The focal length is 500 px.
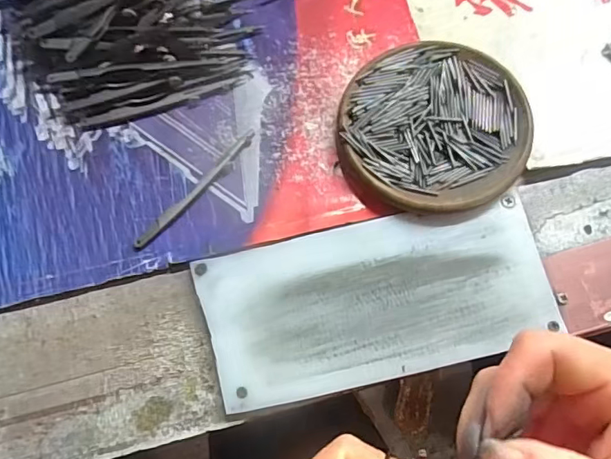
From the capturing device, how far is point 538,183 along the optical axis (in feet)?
1.034

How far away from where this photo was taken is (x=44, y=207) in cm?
32.8

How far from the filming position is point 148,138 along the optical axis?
13.46 inches

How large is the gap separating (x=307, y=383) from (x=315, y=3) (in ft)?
0.843

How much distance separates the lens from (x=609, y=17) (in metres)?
0.354

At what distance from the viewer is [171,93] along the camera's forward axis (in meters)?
0.346

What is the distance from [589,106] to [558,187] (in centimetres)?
5.9

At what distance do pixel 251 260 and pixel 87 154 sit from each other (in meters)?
0.134

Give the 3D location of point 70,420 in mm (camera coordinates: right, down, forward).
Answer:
(-134, 111, 283)

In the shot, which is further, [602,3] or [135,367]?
[602,3]

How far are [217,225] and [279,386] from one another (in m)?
0.106

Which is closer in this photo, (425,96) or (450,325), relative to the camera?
(450,325)

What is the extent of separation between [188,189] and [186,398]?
0.129 meters

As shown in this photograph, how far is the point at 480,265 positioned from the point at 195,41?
22.9cm

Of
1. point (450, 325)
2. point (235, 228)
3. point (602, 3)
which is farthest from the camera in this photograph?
point (602, 3)

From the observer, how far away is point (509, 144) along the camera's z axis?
0.309 m

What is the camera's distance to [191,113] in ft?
1.138

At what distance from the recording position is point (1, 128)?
1.147ft

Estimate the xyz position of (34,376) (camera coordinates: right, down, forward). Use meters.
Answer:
(-0.158, 0.087, 0.293)

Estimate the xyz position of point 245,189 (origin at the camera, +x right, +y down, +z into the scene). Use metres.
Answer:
(-0.037, -0.023, 0.325)

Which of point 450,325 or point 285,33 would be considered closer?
point 450,325

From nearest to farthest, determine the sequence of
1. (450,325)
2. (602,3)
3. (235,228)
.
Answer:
(450,325), (235,228), (602,3)

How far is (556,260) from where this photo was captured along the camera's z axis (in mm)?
295
